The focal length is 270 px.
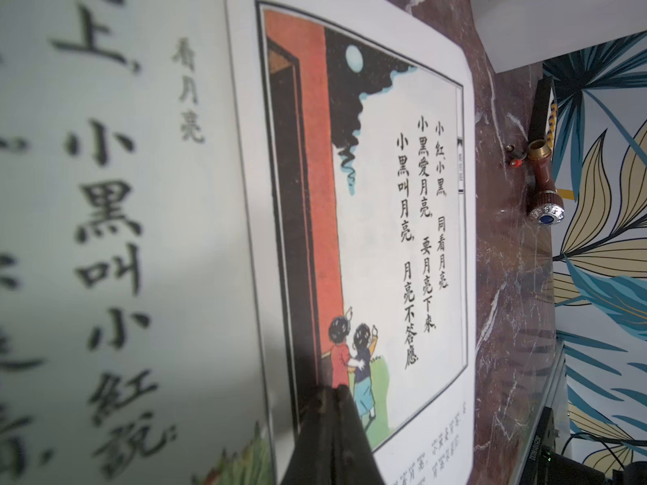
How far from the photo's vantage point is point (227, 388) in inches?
2.98

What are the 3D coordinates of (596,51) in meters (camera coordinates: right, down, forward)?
(0.484, -0.317, 0.467)

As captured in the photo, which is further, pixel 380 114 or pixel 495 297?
pixel 495 297

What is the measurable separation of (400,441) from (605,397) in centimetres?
69.1

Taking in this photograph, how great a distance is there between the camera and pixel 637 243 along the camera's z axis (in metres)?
0.468

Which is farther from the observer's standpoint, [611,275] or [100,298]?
[611,275]

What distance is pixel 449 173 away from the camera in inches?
6.79

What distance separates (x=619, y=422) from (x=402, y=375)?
72.5 centimetres

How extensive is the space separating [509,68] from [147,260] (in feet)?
1.190

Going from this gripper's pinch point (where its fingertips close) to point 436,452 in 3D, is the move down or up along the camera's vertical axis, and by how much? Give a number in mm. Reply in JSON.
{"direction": "down", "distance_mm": 69}

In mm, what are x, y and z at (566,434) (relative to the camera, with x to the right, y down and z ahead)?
(491, 363, 537)

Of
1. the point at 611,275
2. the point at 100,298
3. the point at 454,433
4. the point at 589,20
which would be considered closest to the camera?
the point at 100,298

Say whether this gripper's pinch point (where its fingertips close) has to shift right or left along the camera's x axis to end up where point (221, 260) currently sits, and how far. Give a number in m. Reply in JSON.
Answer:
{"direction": "left", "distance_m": 0.030}

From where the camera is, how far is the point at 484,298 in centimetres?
25.0

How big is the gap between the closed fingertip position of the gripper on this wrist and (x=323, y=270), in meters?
0.041

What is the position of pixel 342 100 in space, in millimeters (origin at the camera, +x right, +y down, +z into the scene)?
(7, -52, 105)

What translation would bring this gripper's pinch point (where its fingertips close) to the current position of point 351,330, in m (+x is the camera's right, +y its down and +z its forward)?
(0.009, -0.016, 0.016)

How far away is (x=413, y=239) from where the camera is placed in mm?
141

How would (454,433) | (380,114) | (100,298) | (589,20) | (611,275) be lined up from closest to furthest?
(100,298) → (380,114) → (454,433) → (589,20) → (611,275)

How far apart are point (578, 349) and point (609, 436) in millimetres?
170

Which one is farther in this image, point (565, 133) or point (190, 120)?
point (565, 133)

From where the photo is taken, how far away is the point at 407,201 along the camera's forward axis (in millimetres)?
137

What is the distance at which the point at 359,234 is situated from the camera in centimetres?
11.4

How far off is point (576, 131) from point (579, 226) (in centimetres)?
17.1

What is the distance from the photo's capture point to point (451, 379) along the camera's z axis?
0.172 m

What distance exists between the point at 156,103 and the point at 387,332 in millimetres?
118

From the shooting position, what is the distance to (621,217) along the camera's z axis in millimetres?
477
